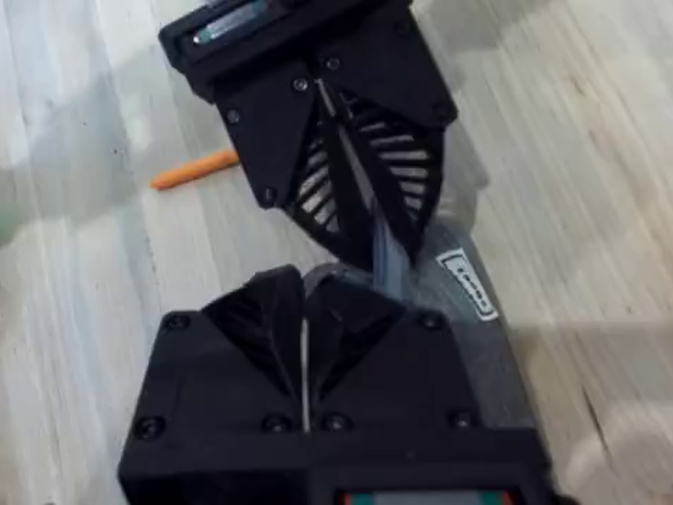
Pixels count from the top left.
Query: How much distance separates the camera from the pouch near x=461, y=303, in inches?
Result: 9.5 inches
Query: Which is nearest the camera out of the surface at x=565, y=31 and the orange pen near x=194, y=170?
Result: the surface at x=565, y=31
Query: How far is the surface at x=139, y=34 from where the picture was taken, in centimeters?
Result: 37.8 centimeters
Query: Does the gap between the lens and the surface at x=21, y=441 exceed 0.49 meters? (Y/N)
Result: N
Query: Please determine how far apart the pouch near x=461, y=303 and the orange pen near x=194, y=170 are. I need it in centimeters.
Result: 20.0 centimeters
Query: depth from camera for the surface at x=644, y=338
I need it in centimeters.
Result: 26.5 centimeters
